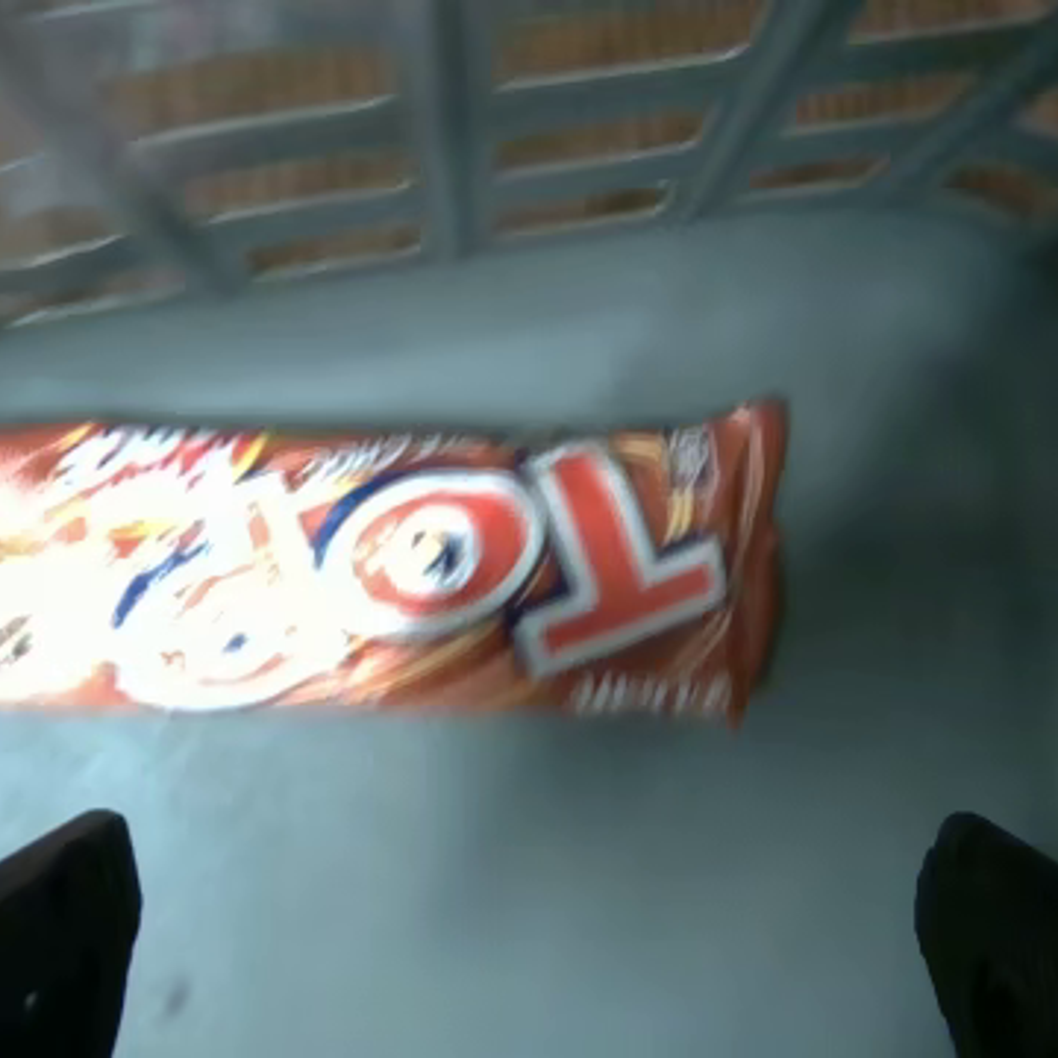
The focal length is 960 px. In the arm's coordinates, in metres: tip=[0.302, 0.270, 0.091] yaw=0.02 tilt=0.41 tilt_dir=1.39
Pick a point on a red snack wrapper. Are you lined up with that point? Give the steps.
Red snack wrapper: at (86, 562)
Spot straight below the gripper: (485, 727)
Gap right in the picture ≈ -0.060 m
Gap up in the picture ≈ 0.026 m
Picture right, in the arm's axes = (cos(yaw), sin(yaw)) = (cos(0.02), sin(0.02)) = (1.000, 0.020)
Picture up, in the arm's axes = (-sin(yaw), cos(yaw)) = (-0.020, 1.000)
Move = gap right × picture right + gap up × picture up = -0.060 × (1.000, 0.020) + 0.026 × (-0.020, 1.000) = (-0.061, 0.025) m
New position = tip + move = (0.302, 0.270) + (-0.061, 0.025) = (0.241, 0.295) m
Distance to move = √((-0.061)² + 0.025²) = 0.066 m
Lined up (within 0.02 m)? 0.066 ≥ 0.02, so no
